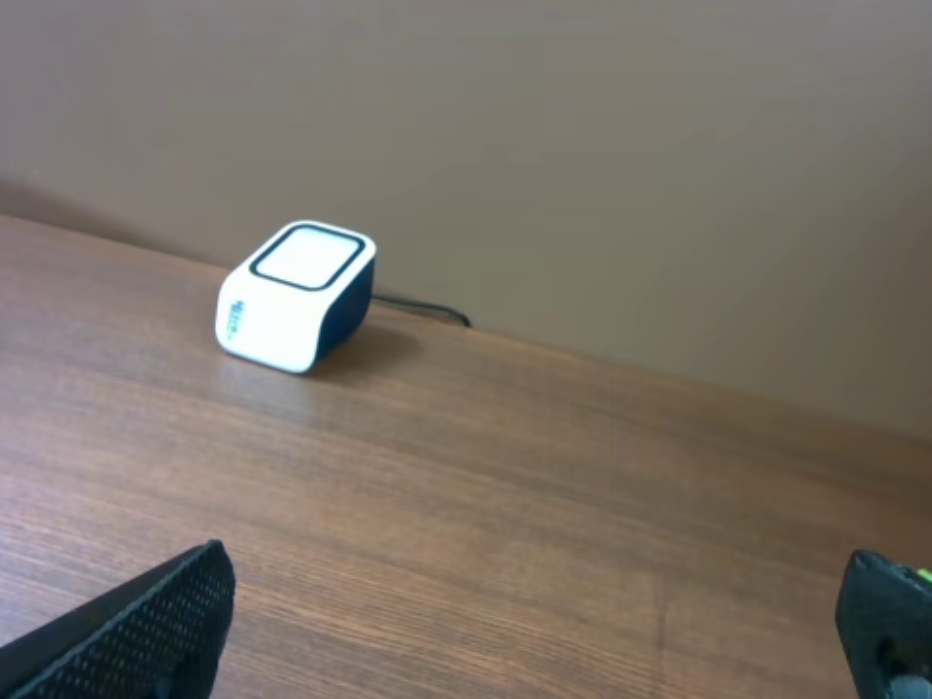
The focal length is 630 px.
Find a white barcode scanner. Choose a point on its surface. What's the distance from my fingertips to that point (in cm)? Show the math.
Where the fingertips would meet: pixel (534, 578), depth ≈ 9.5 cm
White barcode scanner: pixel (298, 290), depth ≈ 48.9 cm
Forward = object depth - fingertip depth = 48.9 - 9.5 = 39.4 cm
Right of the fingertips ≈ -18.5 cm
Down from the fingertips ≈ -7.9 cm
Total distance = √(forward² + right² + down²) = √(39.4² + (-18.5)² + (-7.9)²) = 44.2 cm
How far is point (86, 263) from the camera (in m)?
0.60
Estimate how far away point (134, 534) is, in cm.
32.3
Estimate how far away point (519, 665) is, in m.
0.30
